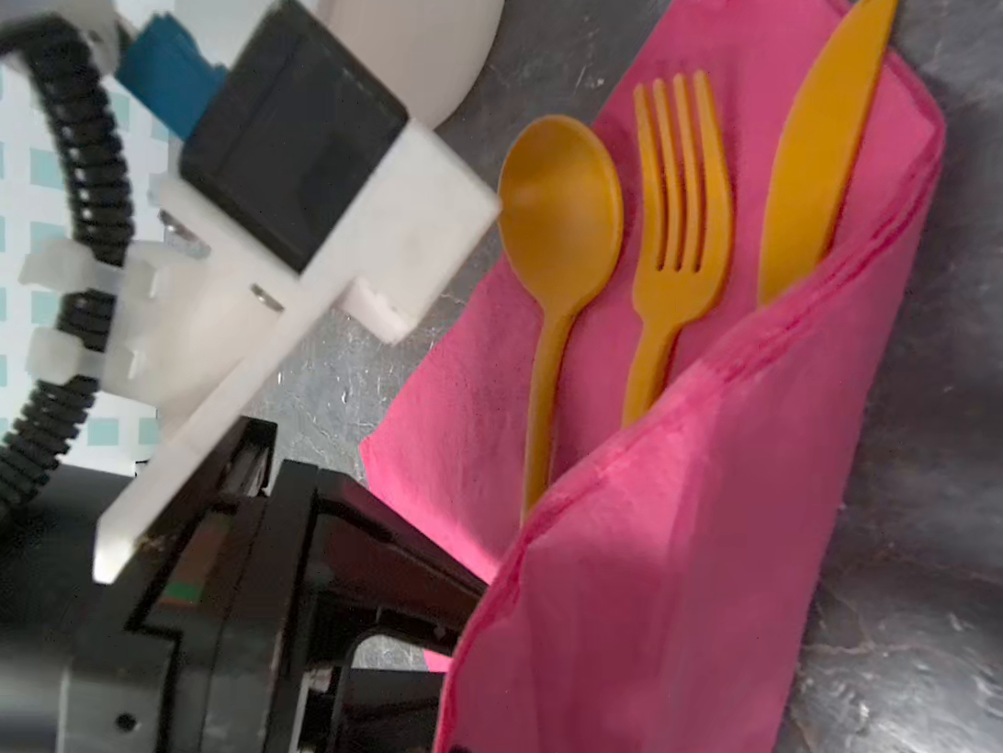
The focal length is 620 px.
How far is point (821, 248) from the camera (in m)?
0.12
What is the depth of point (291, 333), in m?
0.10
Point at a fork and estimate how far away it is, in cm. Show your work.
Location: (689, 223)
Edges: (641, 248), (730, 251)
Span in pixels = sqrt((730 - 641)^2 + (251 - 248)^2) = 89 px
Actual span: about 2.0 cm
Depth = focal length * actual span / span in pixels = 620 * 2.0 / 89 = 13.9 cm
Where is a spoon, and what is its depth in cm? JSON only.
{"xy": [560, 223], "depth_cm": 16.4}
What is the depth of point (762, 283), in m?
0.13
